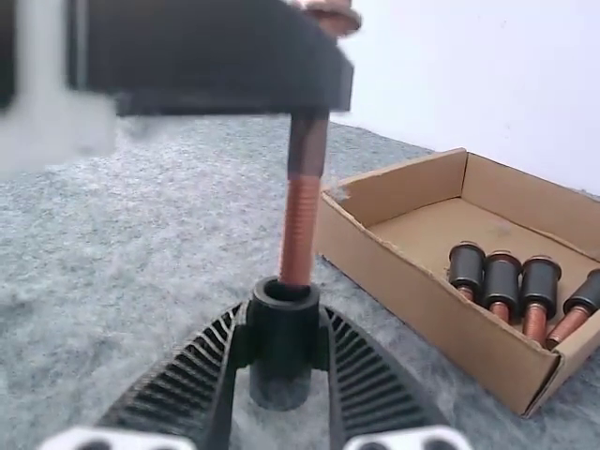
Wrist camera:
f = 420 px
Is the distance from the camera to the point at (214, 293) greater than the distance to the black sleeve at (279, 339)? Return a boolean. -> True
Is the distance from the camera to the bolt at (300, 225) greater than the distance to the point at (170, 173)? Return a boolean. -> False
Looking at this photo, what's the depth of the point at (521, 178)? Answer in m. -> About 0.300m.
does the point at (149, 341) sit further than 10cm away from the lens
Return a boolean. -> True
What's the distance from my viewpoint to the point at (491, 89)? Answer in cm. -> About 39.7cm.
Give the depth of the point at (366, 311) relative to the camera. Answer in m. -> About 0.222m.
